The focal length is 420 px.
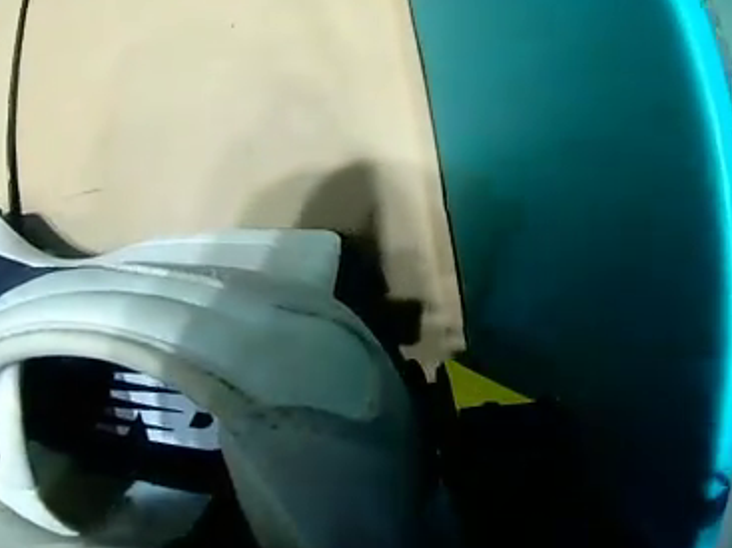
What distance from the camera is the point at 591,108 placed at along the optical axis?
0.202 ft

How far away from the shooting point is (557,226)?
0.082m

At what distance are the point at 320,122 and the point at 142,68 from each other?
0.088m

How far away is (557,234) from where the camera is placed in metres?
0.082

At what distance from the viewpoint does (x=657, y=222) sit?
2.04 inches

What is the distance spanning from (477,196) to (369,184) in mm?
53

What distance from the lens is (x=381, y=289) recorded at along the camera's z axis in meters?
0.175

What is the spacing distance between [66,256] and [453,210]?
17.8 cm

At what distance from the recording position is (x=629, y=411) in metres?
0.064

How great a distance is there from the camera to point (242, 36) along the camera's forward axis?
0.512 ft

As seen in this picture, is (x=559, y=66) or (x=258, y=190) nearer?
(x=559, y=66)

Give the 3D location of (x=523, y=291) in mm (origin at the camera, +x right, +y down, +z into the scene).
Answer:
(42, 6, 108)

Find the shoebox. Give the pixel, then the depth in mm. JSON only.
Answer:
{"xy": [238, 62], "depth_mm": 158}

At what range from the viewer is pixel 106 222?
16.3 cm

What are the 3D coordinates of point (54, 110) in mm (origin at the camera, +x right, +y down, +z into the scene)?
(-154, -71, 153)

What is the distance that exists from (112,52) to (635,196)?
20.8cm

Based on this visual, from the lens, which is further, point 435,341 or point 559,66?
point 435,341

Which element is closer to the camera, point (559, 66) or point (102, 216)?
point (559, 66)

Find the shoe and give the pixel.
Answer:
(158, 333)
